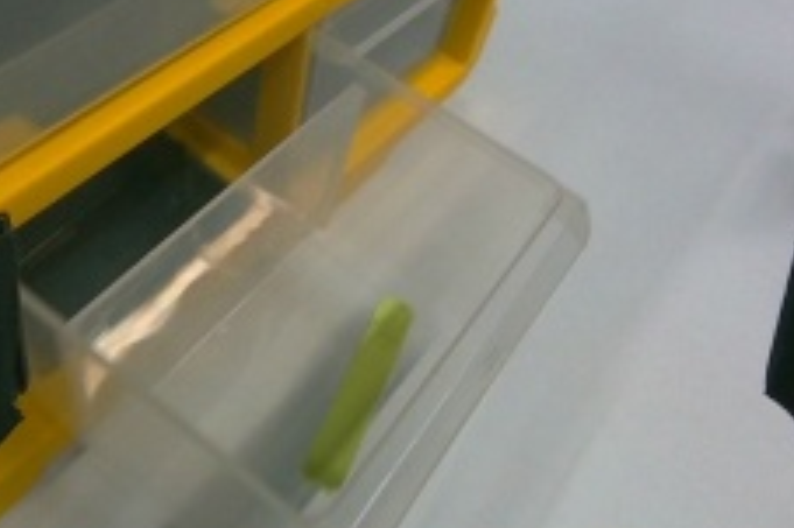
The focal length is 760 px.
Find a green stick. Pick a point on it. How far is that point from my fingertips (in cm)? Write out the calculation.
Where the fingertips would meet: at (394, 260), depth: about 11.2 cm
Green stick: at (362, 386), depth: about 23.4 cm
Ahead = object depth - fingertip depth = 23.4 - 11.2 = 12.2 cm
Right of the fingertips: about 0.2 cm
Down from the fingertips: about 4.6 cm
Total distance = sqrt(ahead^2 + right^2 + down^2) = sqrt(12.2^2 + 0.2^2 + 4.6^2) = 13.0 cm
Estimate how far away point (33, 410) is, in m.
0.220
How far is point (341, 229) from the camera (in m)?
0.286
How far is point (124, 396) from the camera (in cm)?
16.1
